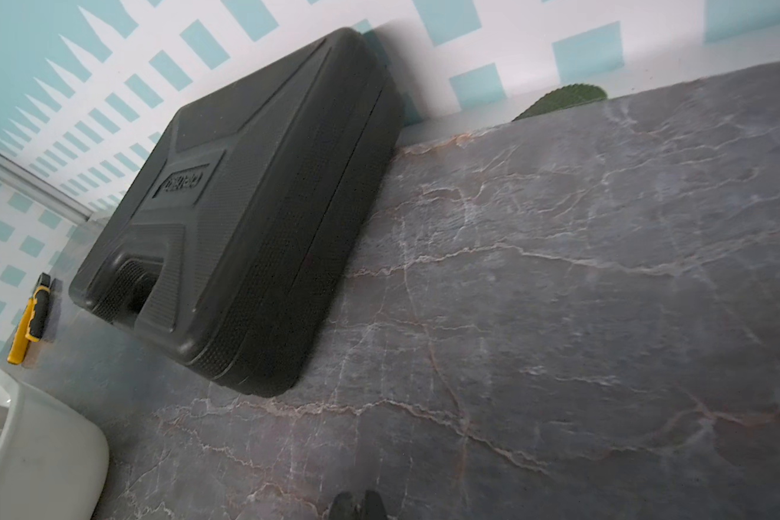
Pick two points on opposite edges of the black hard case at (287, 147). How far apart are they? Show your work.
True span ~ 18.0 cm
Edge pixels: (170, 356), (353, 30)
Span in the image = sqrt((353 - 170)**2 + (356 - 30)**2) = 374 px
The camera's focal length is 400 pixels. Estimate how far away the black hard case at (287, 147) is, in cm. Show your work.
Distance = focal length * true span / span in the image = 400 * 18.0 / 374 = 19.3 cm
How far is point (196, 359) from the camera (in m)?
0.171
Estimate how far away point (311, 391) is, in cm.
20.0
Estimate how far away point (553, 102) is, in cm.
20.4
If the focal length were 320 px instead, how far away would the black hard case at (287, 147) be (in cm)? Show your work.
Distance = focal length * true span / span in the image = 320 * 18.0 / 374 = 15.4 cm
